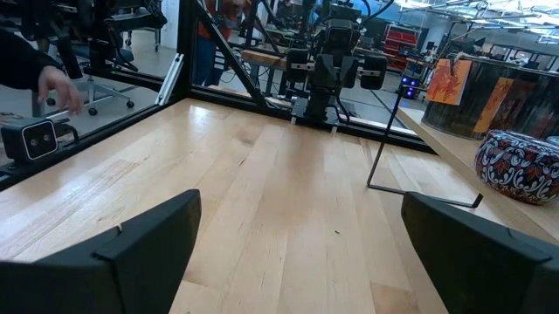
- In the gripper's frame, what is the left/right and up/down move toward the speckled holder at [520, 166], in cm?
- Move the gripper 18.1cm to the right and 2.9cm down.
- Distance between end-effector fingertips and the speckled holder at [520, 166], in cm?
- Around 21.4cm to the speckled holder at [520, 166].
